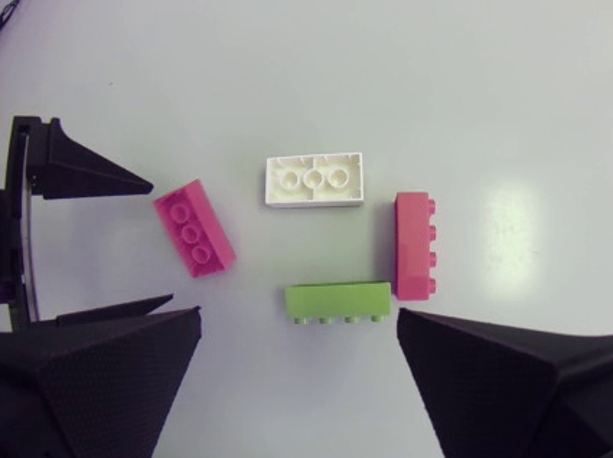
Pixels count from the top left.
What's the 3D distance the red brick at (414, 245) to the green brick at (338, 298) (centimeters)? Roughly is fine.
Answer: 5 cm
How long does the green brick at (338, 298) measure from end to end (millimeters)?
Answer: 63 mm
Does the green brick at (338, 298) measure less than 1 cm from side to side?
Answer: no
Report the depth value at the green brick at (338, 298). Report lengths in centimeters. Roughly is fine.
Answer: 19 cm
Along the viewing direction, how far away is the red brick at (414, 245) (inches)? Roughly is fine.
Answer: 7 in
